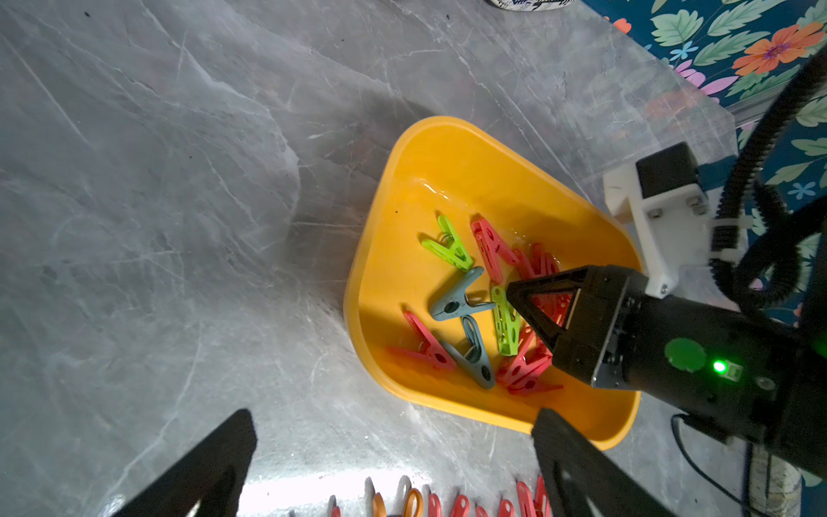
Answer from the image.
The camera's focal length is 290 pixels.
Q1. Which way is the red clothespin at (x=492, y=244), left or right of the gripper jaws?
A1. right

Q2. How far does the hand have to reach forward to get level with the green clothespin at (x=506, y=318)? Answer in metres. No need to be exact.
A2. 0.14 metres

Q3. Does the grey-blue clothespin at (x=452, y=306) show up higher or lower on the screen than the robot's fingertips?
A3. higher

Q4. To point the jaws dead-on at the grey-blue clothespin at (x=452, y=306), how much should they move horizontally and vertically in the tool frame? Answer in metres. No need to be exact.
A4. 0.04 metres right; 0.05 metres down

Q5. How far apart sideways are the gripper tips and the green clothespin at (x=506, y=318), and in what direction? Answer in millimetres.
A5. 91 millimetres right

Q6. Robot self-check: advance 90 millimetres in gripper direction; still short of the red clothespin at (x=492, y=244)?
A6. yes

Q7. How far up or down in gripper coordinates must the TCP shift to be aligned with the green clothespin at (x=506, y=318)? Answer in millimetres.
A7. 66 millimetres down

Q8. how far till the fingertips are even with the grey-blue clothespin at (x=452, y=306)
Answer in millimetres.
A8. 127 millimetres

